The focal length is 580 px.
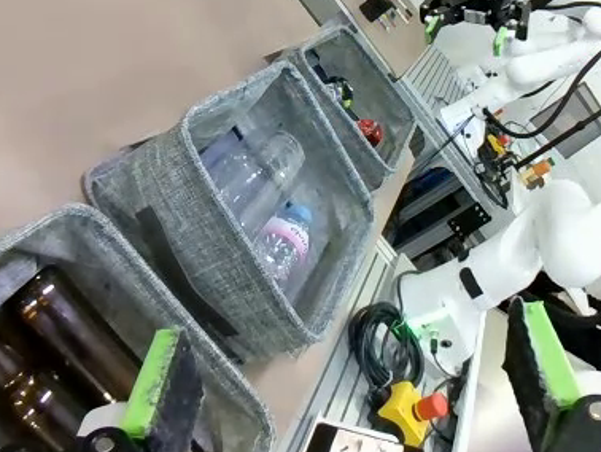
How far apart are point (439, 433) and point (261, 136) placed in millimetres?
622

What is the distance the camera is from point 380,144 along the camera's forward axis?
38.70 inches

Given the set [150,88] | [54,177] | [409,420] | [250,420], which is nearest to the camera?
[250,420]

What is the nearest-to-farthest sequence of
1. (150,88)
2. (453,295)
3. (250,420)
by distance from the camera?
1. (250,420)
2. (150,88)
3. (453,295)

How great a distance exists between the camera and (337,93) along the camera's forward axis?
3.185 ft

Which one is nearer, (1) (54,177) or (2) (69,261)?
(2) (69,261)

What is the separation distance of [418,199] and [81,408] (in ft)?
7.378

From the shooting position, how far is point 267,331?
0.470 m

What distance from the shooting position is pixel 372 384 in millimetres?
903

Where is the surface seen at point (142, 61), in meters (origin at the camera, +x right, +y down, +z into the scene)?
(-0.181, -0.184, 0.622)

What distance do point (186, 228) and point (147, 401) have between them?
334 mm

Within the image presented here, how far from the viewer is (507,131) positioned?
7.585 feet

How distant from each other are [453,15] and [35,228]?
24.79 inches

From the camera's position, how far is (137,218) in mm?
456

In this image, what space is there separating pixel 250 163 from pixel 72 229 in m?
0.321

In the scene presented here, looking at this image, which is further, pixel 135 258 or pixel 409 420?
pixel 409 420

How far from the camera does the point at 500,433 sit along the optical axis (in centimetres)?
103.3

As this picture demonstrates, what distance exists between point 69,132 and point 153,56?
194 mm

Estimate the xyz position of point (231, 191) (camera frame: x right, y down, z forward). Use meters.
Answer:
(-0.075, -0.037, 0.624)

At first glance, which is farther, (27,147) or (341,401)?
(341,401)

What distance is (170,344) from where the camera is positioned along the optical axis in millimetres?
130

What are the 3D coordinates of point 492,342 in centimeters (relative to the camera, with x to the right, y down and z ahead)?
(42.9, 26.9, 124.0)

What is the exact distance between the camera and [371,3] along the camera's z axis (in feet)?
7.305
